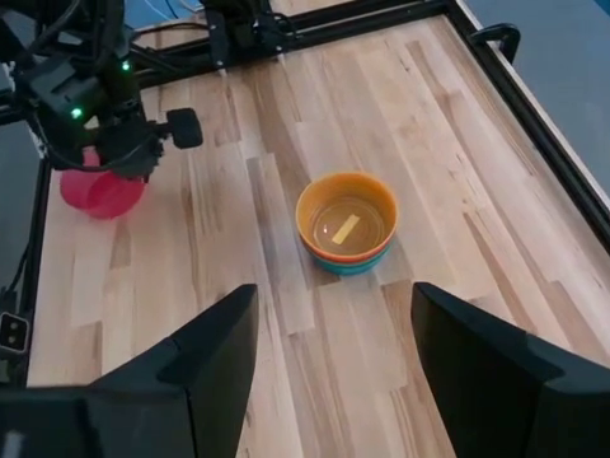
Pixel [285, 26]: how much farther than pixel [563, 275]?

10.7 in

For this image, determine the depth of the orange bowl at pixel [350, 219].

21.8 in

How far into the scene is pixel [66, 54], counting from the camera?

16.0 in

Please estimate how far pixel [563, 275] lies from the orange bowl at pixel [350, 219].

10.5 in

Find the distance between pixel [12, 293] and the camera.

21.1 in

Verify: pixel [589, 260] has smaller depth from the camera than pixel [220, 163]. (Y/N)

Y

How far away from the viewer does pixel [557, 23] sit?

81.3 in

